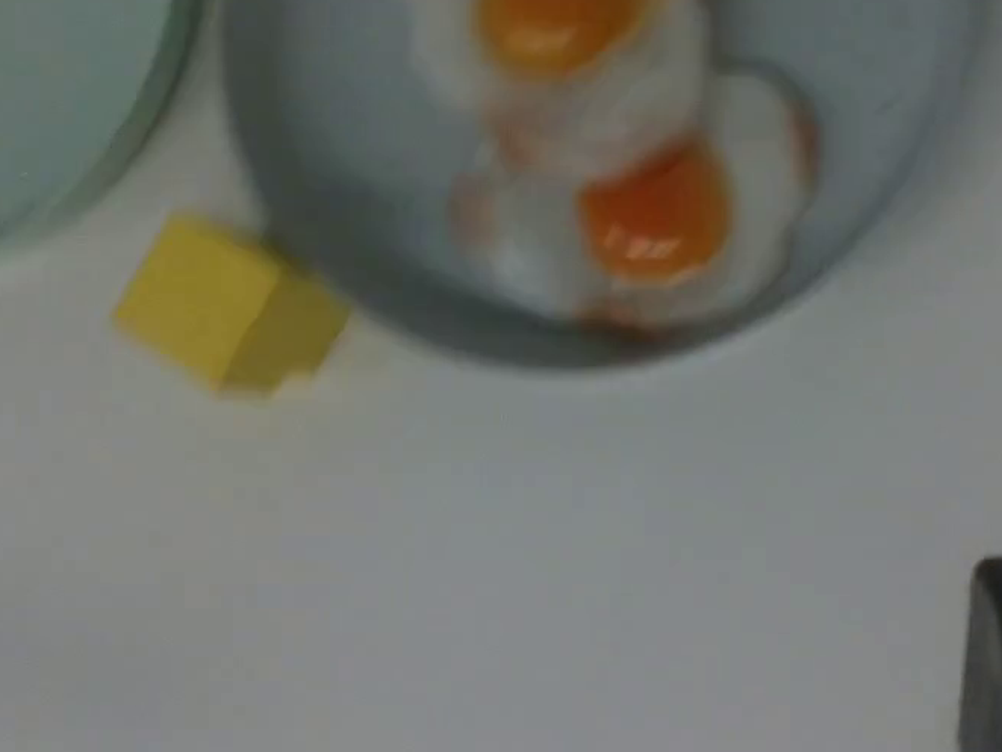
Operator: Would the yellow cube at column 227, row 301 get closer to the centre if the camera's view shifted left?
Robot: Yes
Operator: A hand reaching in from which edge of the photo is more likely to knock the yellow cube at column 227, row 301, left or right?
Robot: Left
